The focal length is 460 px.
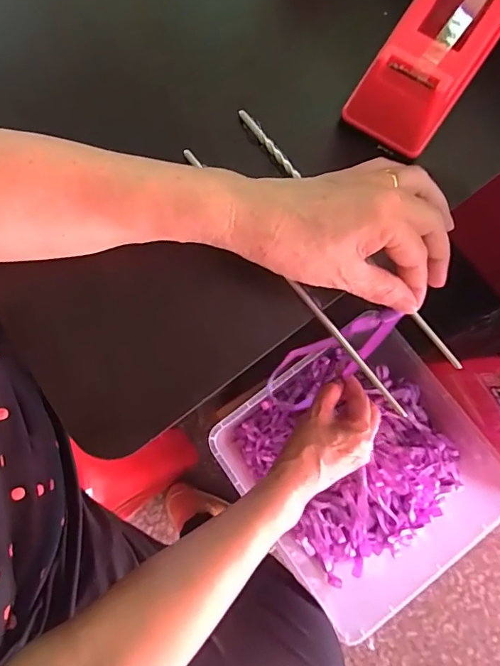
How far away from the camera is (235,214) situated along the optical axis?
243mm

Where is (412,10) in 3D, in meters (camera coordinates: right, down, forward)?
(0.101, -0.203, 0.270)

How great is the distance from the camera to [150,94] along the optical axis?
1.686 feet

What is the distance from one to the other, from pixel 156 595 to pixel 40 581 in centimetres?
11.5

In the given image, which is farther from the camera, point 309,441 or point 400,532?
point 400,532

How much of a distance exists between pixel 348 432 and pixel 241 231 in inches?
10.30

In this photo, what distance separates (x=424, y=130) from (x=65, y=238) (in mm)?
233

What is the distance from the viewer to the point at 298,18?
1.503 feet

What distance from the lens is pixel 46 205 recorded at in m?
0.25

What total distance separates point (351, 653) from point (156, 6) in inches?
46.16

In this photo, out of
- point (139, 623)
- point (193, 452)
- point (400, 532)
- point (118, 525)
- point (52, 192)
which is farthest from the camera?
point (193, 452)

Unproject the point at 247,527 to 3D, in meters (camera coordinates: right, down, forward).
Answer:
(-0.004, 0.158, 0.405)

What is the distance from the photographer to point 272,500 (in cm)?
41.6

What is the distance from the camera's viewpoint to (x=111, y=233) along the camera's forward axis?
0.27 metres

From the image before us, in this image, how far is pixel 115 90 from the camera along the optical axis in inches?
19.91

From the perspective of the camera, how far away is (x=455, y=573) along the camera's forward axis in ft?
3.38

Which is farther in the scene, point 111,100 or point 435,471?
point 435,471

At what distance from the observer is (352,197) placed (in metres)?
0.24

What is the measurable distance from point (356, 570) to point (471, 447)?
0.24 metres

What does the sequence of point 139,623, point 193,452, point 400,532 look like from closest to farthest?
point 139,623 → point 400,532 → point 193,452

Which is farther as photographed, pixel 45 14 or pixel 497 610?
pixel 497 610

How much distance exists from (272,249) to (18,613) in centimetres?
35.1

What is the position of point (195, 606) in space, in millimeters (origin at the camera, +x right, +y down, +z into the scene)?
(-43, 202, 373)
